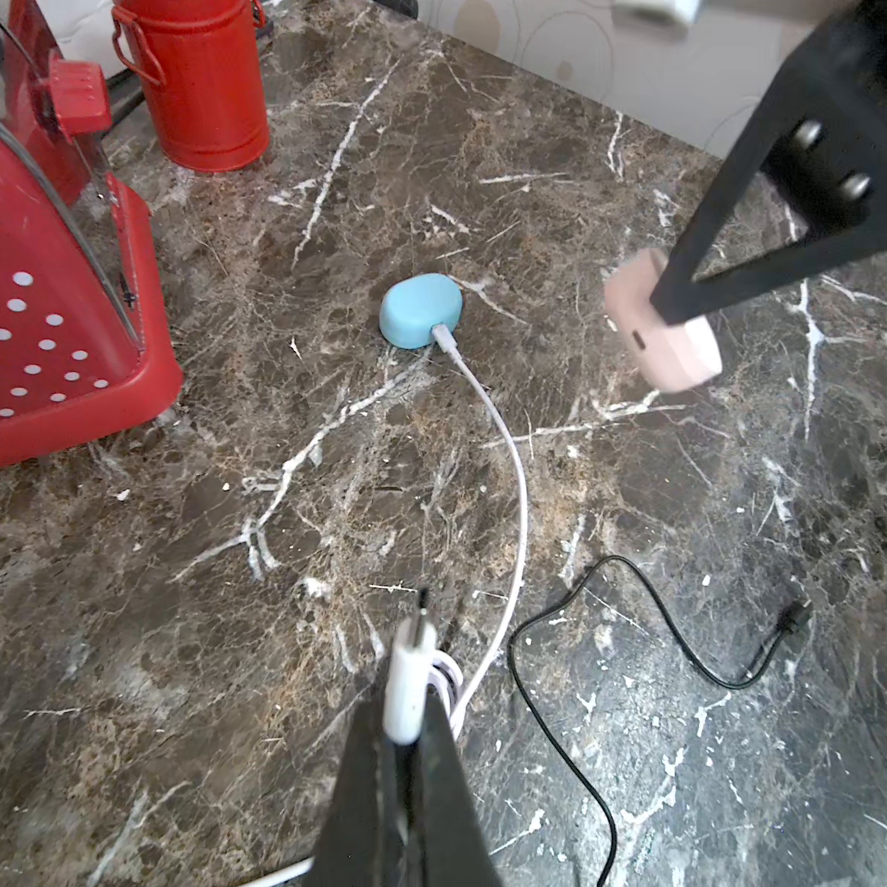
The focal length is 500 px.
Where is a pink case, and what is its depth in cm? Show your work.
Location: (664, 338)
Endpoints: (622, 262), (698, 385)
Size in pixels = sqrt((698 - 622)**2 + (385 - 262)**2) = 145 px
Actual size ~ 6.0 cm
Distance = focal length * actual size / size in pixels = 500 * 6.0 / 145 = 20.7 cm
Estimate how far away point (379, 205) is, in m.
0.408
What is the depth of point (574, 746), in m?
0.255
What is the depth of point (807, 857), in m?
0.246
